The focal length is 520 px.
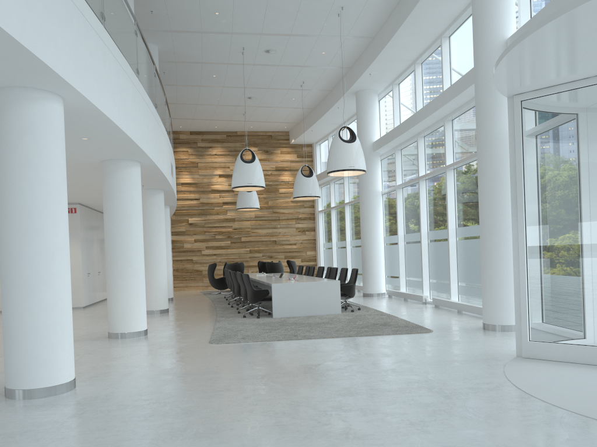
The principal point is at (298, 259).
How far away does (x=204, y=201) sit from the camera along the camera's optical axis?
71.4 ft

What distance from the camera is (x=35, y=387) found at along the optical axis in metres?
5.14

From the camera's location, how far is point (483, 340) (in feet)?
24.3

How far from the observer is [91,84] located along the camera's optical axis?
18.8 feet

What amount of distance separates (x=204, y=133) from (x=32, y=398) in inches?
709

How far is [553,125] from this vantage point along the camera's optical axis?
5.87m

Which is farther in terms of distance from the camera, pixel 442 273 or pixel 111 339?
pixel 442 273

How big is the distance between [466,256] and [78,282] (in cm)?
1083

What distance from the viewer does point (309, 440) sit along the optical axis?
3691 mm

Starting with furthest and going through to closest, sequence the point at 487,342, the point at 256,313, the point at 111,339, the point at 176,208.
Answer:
1. the point at 176,208
2. the point at 256,313
3. the point at 111,339
4. the point at 487,342

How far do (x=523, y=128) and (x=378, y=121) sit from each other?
9722 mm

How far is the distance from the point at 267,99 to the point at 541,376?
47.7 ft

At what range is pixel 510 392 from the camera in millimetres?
4721

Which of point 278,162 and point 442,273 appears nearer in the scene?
point 442,273

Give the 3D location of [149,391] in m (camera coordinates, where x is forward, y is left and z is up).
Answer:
(5.24, 1.51, -1.35)

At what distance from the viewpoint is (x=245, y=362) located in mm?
6529

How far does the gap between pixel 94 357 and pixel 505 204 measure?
21.5 feet

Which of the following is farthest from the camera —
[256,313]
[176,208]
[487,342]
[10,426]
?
[176,208]

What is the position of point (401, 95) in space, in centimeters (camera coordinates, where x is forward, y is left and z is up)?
(1450, -289, 461)

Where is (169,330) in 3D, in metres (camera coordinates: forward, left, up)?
(9.76, 2.43, -1.34)

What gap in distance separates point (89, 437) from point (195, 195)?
60.5ft

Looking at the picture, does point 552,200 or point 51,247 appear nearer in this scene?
point 51,247

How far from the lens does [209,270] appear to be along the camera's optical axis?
1881 centimetres
